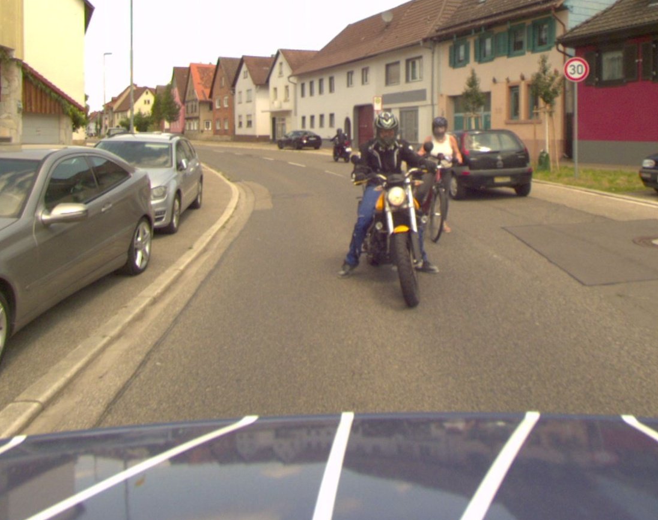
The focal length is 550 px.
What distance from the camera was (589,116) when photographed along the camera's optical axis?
18349 millimetres

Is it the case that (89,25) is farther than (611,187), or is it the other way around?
(89,25)

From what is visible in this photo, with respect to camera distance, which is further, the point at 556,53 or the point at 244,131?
the point at 244,131

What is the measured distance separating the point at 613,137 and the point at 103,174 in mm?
17170

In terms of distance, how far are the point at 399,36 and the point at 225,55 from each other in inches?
1597

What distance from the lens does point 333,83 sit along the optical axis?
39707 millimetres

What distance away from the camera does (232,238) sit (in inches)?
345

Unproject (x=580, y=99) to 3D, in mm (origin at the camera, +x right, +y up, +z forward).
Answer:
(9061, 5696, 18614)

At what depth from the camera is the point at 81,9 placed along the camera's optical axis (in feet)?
73.2

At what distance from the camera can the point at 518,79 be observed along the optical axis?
21.6m

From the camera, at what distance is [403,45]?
2853 cm

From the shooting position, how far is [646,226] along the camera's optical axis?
839cm

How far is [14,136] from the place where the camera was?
44.9 feet

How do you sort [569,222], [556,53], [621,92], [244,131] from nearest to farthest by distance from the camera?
[569,222], [621,92], [556,53], [244,131]

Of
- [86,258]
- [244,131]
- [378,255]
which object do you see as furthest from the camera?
[244,131]

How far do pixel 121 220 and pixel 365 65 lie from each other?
3173 cm

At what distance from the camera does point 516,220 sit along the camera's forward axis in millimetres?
9247

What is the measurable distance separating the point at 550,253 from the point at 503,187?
3.12 meters

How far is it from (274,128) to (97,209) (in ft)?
159

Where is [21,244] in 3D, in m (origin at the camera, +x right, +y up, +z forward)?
(-2.12, 0.13, 3.93)

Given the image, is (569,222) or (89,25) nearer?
(569,222)

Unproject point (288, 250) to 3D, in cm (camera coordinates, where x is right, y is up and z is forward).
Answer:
(-55, 17, 779)

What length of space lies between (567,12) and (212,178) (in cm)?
1443
